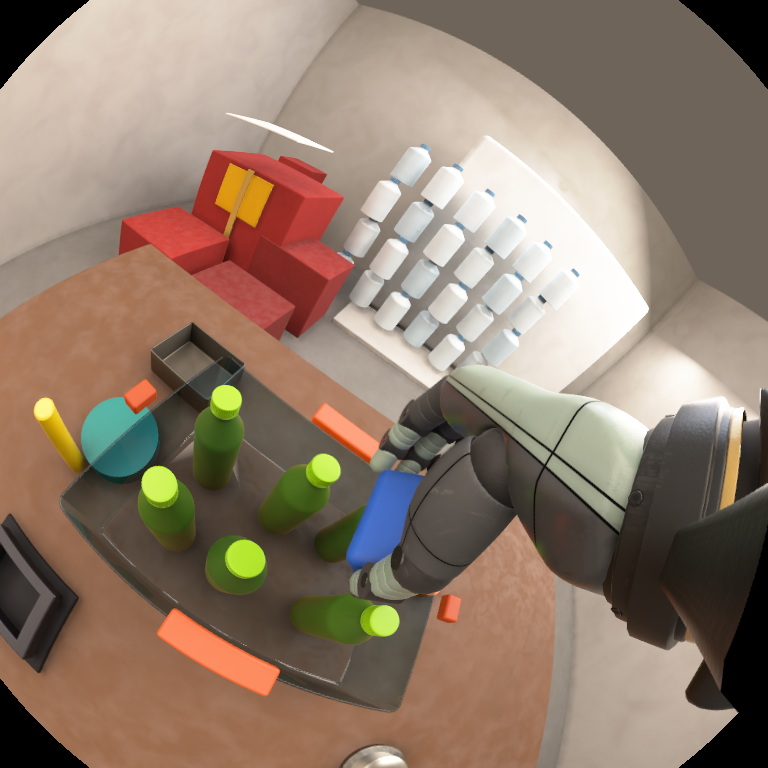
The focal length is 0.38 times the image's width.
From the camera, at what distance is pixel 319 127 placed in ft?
7.577

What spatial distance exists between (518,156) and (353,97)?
6.081ft

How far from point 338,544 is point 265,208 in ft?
5.889

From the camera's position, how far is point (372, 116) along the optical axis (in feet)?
7.066

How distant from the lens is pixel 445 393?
139 mm

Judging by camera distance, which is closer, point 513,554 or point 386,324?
point 513,554

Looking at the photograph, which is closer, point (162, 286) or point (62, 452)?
point (62, 452)

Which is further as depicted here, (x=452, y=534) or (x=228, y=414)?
(x=228, y=414)

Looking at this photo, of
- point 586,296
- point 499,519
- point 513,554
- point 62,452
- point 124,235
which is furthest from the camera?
point 586,296

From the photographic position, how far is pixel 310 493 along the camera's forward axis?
9.92 inches

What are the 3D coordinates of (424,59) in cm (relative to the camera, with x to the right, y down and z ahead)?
(41.6, -333.6, 162.2)

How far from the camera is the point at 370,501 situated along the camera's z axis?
0.611ft

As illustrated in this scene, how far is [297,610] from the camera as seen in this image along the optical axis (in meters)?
0.254

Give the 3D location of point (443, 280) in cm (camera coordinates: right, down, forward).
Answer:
(53.1, -92.3, 245.5)

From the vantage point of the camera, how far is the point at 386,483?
0.645 ft

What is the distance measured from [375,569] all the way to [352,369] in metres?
1.926

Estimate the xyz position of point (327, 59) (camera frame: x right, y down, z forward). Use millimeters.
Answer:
(-633, -3638, 1745)

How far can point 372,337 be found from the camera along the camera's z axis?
2.338 metres

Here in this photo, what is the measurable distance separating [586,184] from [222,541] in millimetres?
3592

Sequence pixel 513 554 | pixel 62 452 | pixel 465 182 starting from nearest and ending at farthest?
pixel 62 452 < pixel 513 554 < pixel 465 182

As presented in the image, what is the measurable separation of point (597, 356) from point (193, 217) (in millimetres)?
3674

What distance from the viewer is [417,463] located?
0.220m

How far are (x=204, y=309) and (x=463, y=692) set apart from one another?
85.8 cm
